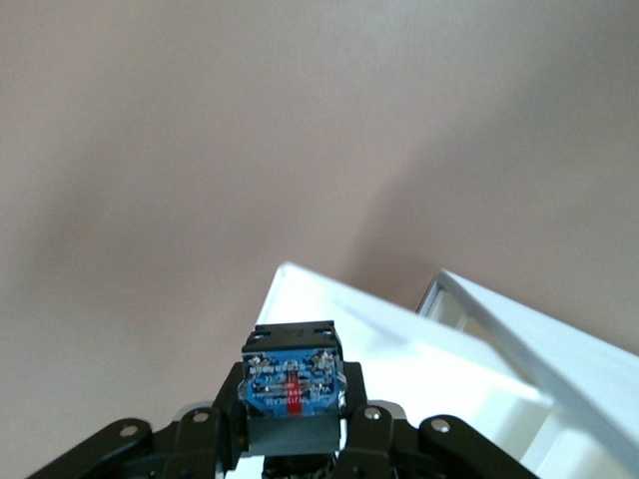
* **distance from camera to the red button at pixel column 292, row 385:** 13 centimeters
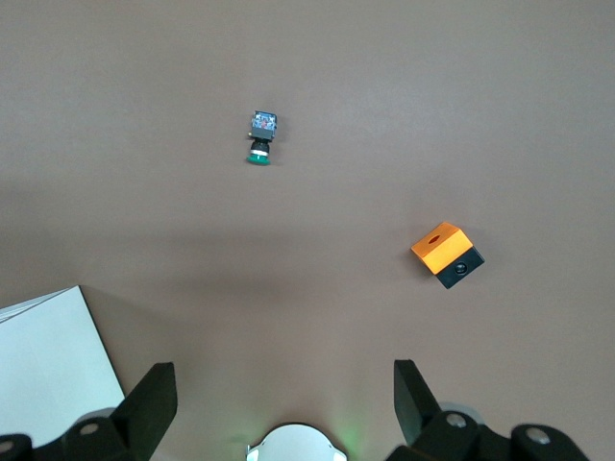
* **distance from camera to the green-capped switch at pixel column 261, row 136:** 58 centimeters
